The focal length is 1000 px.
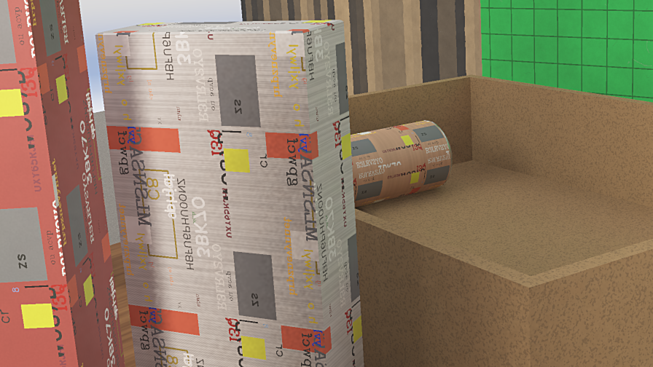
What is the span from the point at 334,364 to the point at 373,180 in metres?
0.32

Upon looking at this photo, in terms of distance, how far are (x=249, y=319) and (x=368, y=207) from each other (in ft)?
1.08

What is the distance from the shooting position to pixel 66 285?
341 millimetres

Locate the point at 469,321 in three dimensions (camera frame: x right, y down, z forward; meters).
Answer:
(0.058, 0.056, 0.410)

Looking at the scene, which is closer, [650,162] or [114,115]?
[114,115]

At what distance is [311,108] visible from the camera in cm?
38.5

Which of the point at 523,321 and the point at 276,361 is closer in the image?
the point at 523,321

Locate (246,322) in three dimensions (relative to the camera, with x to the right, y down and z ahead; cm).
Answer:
(-3.4, 5.8, 42.2)

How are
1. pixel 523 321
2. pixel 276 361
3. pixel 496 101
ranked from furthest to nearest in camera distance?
pixel 496 101, pixel 276 361, pixel 523 321

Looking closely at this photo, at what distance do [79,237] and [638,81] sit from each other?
667 millimetres

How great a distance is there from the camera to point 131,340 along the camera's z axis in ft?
1.77

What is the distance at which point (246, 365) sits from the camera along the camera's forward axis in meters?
0.43

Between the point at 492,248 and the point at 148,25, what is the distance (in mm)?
292

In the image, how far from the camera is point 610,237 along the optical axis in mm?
644

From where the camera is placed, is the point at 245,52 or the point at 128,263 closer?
the point at 245,52

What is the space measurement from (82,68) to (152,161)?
62mm

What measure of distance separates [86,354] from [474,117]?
1.790ft

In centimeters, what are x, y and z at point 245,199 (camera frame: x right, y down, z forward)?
(-3.3, 0.7, 40.6)

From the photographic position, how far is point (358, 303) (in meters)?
0.44

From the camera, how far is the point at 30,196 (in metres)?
0.33

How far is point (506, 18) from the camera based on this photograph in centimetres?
98.4

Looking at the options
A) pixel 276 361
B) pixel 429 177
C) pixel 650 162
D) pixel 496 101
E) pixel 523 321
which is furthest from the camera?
pixel 496 101

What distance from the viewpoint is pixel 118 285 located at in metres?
0.62
